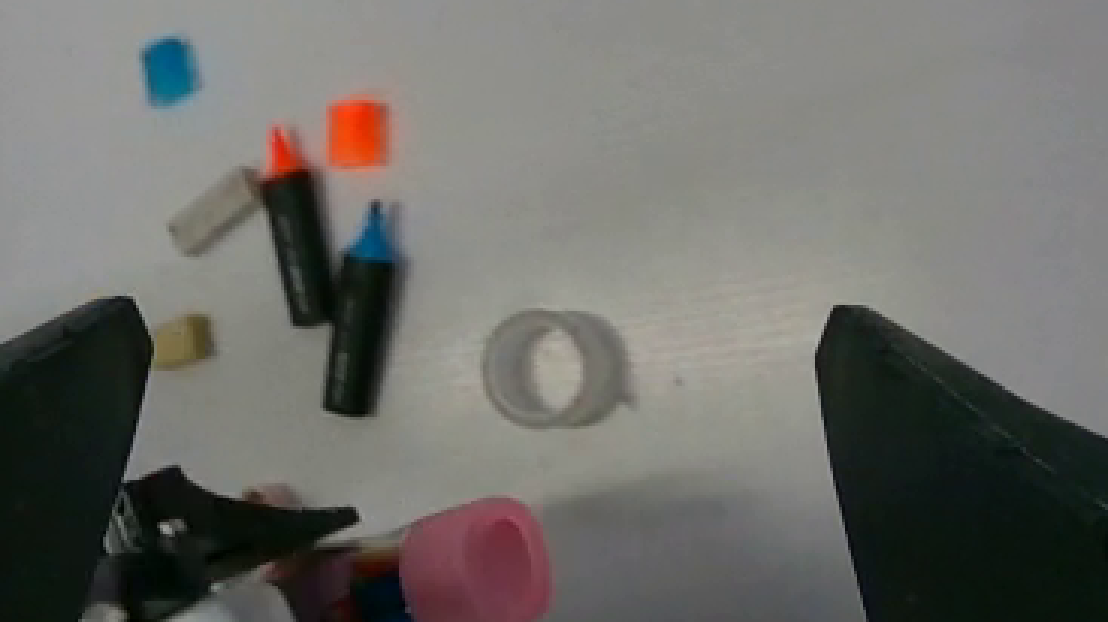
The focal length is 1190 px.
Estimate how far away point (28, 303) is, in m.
0.66
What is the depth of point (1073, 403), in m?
0.41
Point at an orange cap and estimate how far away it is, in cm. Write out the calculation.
Pixel: (360, 134)
Edge pixels: (359, 95), (359, 170)
Size in the image = 170 - 95 = 75 px
Physical size ≈ 3.6 cm
Depth = focal length * physical size / size in the image = 1190 * 3.6 / 75 = 57.1 cm
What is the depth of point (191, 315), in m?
0.59
